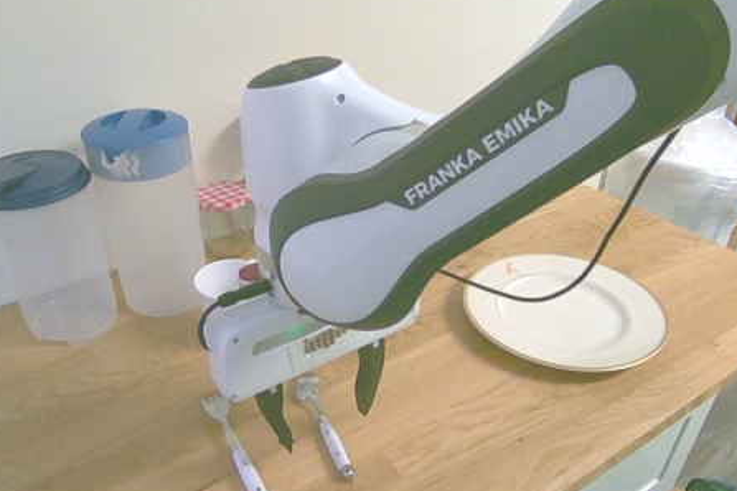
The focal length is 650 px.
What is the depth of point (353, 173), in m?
0.364
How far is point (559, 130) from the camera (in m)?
0.289
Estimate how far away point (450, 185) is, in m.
0.318
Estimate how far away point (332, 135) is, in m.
0.438
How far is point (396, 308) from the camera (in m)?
0.370
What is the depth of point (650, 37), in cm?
26.1
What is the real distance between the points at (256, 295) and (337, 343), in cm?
9.4
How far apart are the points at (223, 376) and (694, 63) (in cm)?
38.6
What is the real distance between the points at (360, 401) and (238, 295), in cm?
20.5
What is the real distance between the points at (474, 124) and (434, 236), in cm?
6.0
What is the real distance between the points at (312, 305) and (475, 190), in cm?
11.9
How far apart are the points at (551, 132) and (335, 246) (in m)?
0.123
